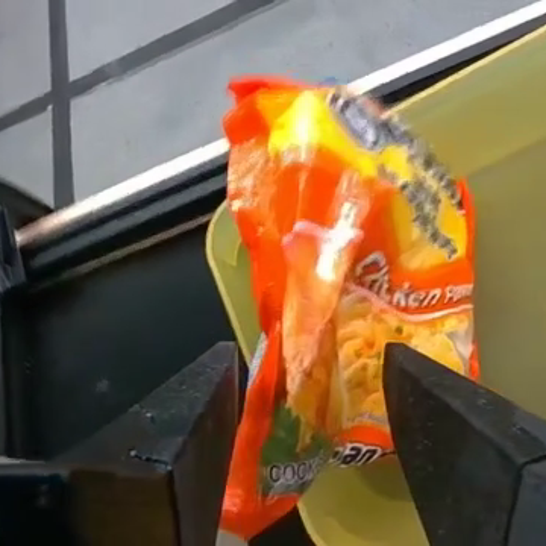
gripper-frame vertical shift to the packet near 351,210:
up 3.1 cm
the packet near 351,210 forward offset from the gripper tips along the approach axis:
1.5 cm
